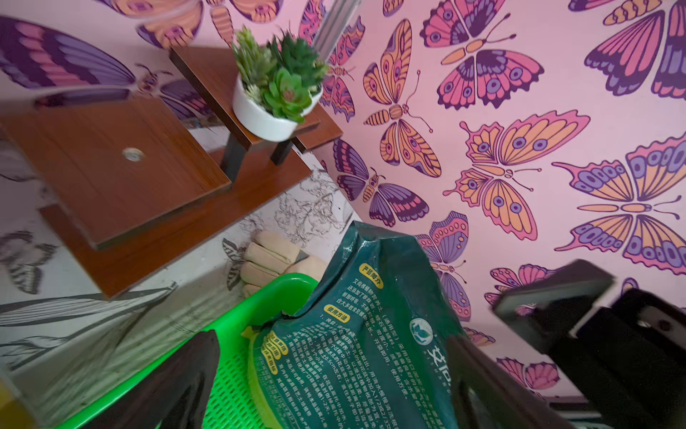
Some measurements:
Q: Need the left-right offset of the succulent pot located at 272,128 wrt the fingertips. Give it in m.
A: Left by 0.065 m
Q: Determine whether the potted succulent is within 0.45 m of the end-effector fingertips. Yes or no?
A: Yes
Q: Give me the side offset to the overhanging fertilizer bag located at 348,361, measured from the fingertips. Give it in m.
A: Right by 0.016 m
